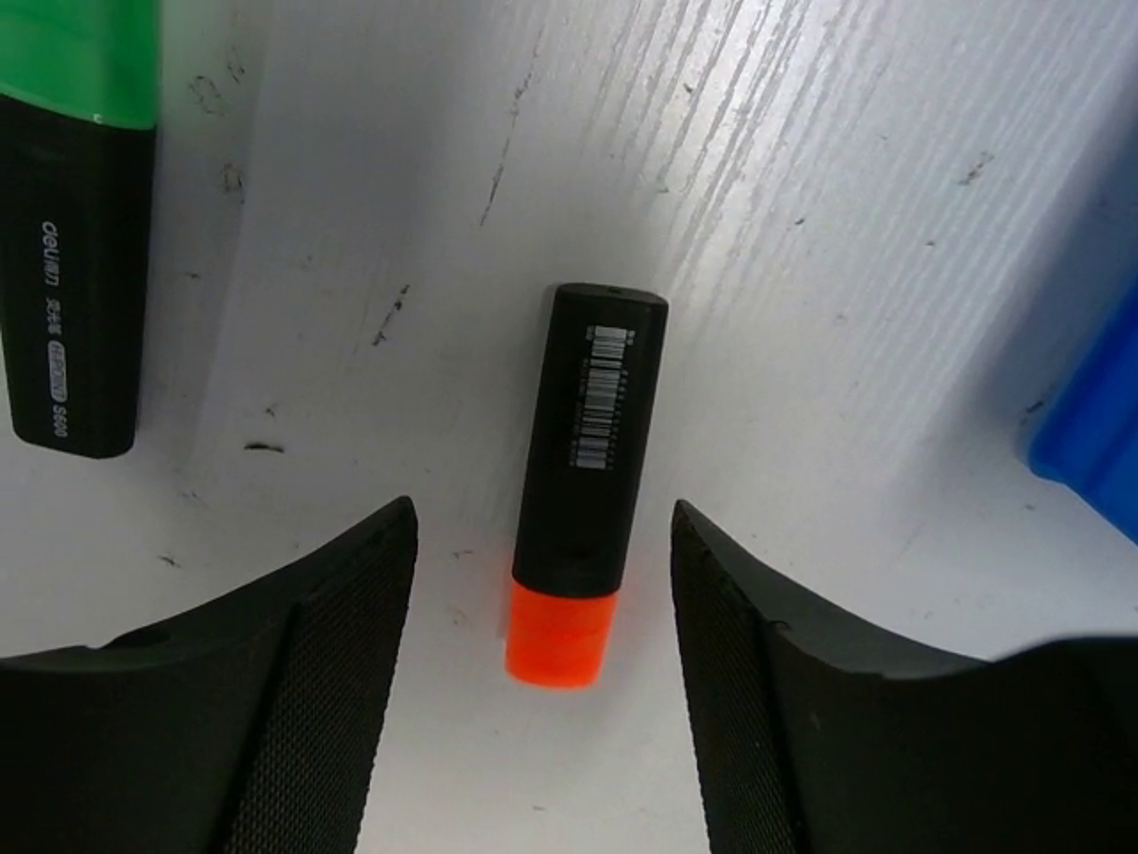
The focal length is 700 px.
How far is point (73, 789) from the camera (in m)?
0.05
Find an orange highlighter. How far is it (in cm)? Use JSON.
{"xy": [607, 330], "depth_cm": 14.3}
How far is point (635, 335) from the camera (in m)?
0.14
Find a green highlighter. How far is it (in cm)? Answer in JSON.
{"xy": [77, 57], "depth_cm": 11.2}
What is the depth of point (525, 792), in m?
0.23
